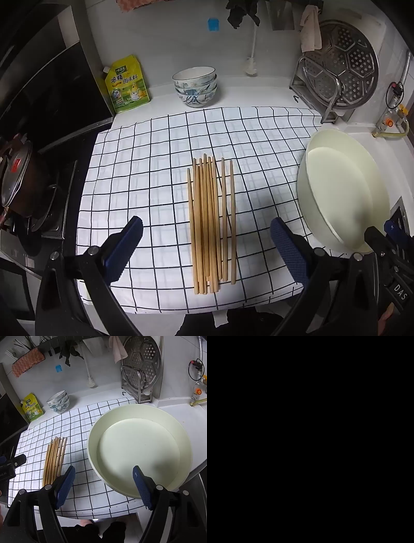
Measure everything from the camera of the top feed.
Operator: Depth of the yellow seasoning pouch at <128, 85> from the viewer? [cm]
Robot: That's 40.3 cm.
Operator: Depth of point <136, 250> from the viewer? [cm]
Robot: That's 24.1 cm.
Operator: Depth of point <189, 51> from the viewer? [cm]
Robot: That's 37.9 cm.
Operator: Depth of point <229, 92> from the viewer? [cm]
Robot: That's 48.2 cm.
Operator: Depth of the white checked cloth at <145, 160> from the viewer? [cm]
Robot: That's 34.2 cm.
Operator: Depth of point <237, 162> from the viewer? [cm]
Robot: That's 33.4 cm.
